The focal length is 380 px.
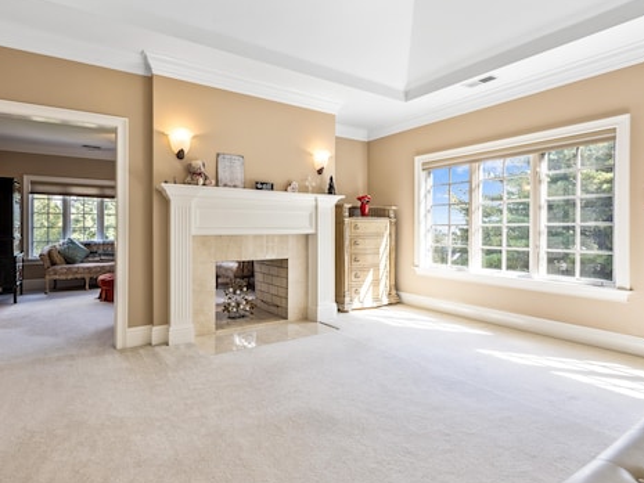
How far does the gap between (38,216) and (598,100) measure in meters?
8.90

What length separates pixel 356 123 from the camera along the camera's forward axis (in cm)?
577

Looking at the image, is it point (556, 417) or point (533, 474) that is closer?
point (533, 474)

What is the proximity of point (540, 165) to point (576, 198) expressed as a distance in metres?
0.51

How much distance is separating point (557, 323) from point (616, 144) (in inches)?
70.4

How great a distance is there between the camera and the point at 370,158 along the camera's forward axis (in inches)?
244

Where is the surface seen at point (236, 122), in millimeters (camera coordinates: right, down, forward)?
(-946, -1293, 4037)

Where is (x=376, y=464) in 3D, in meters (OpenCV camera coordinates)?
(0.25, 1.07, 1.90)

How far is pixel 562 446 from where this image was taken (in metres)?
2.15

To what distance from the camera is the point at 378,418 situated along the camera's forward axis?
2.35m

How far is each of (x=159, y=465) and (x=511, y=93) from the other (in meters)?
4.71

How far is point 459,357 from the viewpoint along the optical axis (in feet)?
11.4

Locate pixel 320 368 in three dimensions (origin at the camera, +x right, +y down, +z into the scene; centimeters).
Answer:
(-3, 102, 312)

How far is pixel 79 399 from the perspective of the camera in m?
2.42

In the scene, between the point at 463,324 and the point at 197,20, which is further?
the point at 463,324

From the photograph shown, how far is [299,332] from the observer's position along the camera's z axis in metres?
4.14

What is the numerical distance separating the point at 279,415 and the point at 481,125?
4.06m

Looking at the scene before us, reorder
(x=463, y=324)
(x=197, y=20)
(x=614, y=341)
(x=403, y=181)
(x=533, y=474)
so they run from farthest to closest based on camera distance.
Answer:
(x=403, y=181) → (x=463, y=324) → (x=614, y=341) → (x=197, y=20) → (x=533, y=474)

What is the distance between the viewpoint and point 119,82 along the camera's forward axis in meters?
3.40

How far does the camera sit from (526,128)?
4.33m

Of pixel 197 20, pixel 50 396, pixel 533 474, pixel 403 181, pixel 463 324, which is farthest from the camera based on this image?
pixel 403 181

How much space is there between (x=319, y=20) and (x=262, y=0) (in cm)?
59

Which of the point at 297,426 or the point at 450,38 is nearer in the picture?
the point at 297,426
